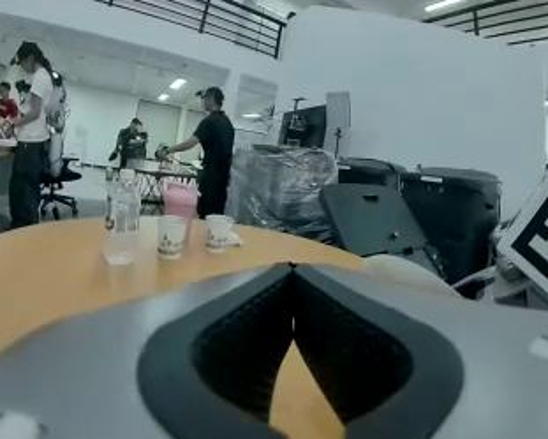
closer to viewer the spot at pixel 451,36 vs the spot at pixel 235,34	the spot at pixel 451,36
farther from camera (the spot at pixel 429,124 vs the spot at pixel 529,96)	the spot at pixel 429,124
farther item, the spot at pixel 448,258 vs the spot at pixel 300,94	the spot at pixel 300,94
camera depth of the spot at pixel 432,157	2.1 m
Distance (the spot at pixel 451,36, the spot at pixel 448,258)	2.0 m
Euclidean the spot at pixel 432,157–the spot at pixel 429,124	0.3 m
